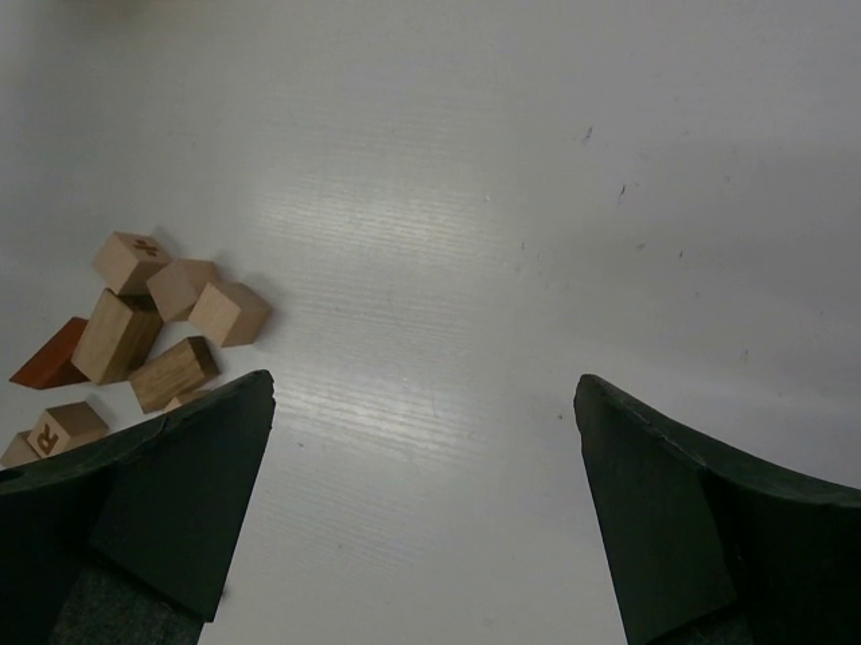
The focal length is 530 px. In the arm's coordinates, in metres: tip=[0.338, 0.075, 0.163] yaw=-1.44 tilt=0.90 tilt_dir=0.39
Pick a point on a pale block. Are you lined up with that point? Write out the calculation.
Pale block: pixel (229, 315)
Spot straight below the gripper: (517, 348)
Error right in the picture: about -0.165 m
Error up in the picture: about 0.018 m
Picture right, in the arm's axes = (cos(yaw), sin(yaw)) = (cos(-1.44), sin(-1.44)) = (0.130, -0.991)
Picture up, in the arm's axes = (-sin(yaw), cos(yaw)) = (0.991, 0.130)
Move = error right * picture right + error up * picture up = -0.165 * (0.130, -0.991) + 0.018 * (0.991, 0.130) = (-0.004, 0.166) m
Target = tip + move = (0.338, 0.075) + (-0.004, 0.166) = (0.334, 0.241) m
Length of the move = sqrt((-0.004)^2 + 0.166^2) = 0.166 m
Lined up (within 0.02 m)? 0.166 >= 0.02, so no
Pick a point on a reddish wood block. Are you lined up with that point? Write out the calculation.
Reddish wood block: pixel (49, 370)
Spot straight below the gripper: (517, 348)
Error right in the picture: about -0.312 m
Error up in the picture: about -0.021 m
Picture right, in the arm's axes = (cos(yaw), sin(yaw)) = (cos(-1.44), sin(-1.44)) = (0.130, -0.991)
Picture up, in the arm's axes = (-sin(yaw), cos(yaw)) = (0.991, 0.130)
Move = error right * picture right + error up * picture up = -0.312 * (0.130, -0.991) + (-0.021) * (0.991, 0.130) = (-0.061, 0.306) m
Target = tip + move = (0.338, 0.075) + (-0.061, 0.306) = (0.277, 0.381) m
Length of the move = sqrt((-0.061)^2 + 0.306^2) = 0.312 m
Lined up (within 0.02 m)? 0.312 >= 0.02, so no
